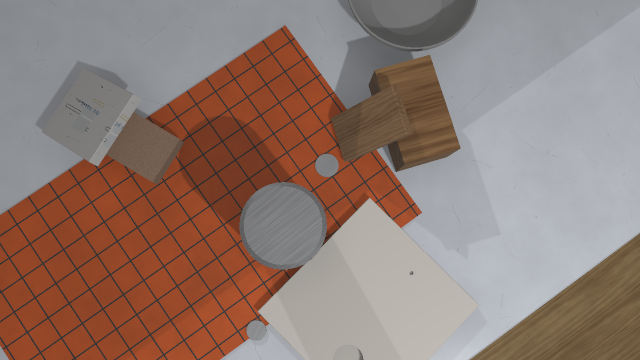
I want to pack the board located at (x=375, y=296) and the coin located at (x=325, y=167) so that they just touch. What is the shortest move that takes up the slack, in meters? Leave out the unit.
0.043
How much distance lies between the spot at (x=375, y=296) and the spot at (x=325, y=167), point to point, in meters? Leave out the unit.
0.141
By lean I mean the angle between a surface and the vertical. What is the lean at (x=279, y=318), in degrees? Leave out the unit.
90
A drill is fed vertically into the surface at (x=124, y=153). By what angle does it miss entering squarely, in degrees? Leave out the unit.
0
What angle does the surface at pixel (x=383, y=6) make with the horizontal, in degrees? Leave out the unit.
0
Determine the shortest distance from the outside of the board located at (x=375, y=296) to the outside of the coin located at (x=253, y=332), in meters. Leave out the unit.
0.005
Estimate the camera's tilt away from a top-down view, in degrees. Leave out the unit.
7
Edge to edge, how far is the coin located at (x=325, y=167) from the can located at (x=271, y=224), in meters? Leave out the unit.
0.030
